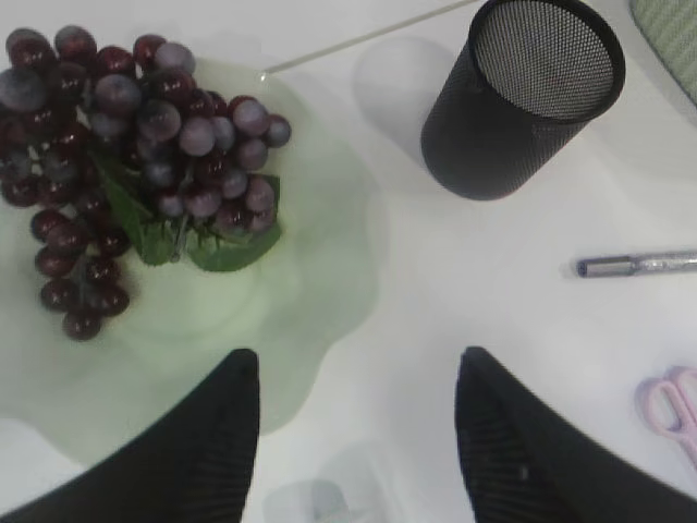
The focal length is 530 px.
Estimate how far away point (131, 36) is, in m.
0.361
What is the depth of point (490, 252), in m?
0.349
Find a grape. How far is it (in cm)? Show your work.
Location: (23, 89)
Edges: (23, 69), (23, 111)
Size in pixels = 111 - 69 = 42 px
Actual size ≈ 1.8 cm
Depth = focal length * actual size / size in pixels = 530 * 1.8 / 42 = 22.7 cm
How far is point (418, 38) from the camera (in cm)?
39.4
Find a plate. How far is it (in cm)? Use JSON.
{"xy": [90, 394], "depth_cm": 29.0}
